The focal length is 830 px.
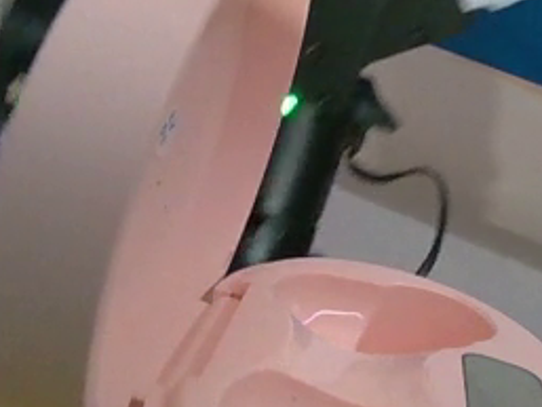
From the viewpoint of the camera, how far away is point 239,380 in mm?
73

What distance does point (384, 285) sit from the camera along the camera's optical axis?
0.095 metres

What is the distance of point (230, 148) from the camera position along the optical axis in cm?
9.8

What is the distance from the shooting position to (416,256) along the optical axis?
659 mm

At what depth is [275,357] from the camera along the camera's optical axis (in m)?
0.076

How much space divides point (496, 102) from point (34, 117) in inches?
27.30

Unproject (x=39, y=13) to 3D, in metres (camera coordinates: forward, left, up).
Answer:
(0.279, 0.076, 0.063)

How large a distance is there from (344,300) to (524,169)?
0.669m

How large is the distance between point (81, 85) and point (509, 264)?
653 mm

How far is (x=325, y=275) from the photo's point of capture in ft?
0.312

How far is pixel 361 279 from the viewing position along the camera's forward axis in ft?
0.314

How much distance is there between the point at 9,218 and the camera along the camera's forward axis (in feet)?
0.187

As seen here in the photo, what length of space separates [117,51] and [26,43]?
23.9 centimetres

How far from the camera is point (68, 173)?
0.056 metres

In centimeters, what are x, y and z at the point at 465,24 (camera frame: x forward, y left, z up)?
(25.6, -6.2, 5.7)

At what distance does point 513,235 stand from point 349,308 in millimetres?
696

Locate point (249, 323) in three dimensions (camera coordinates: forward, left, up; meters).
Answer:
(0.082, 0.002, -0.012)
